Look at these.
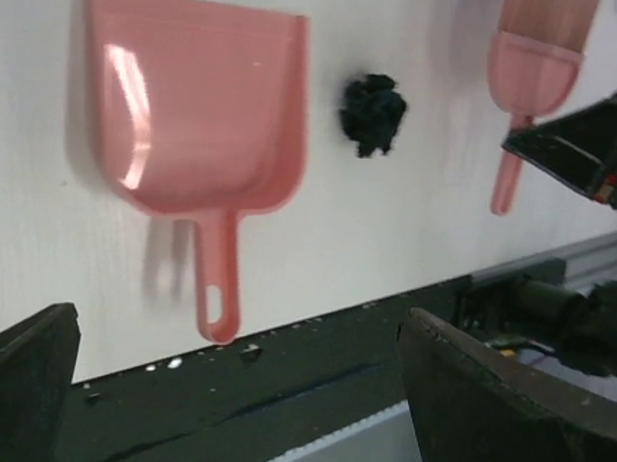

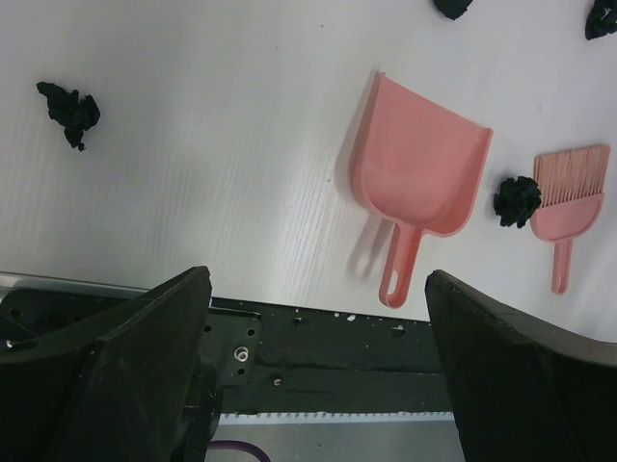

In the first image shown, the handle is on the left.
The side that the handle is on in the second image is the right.
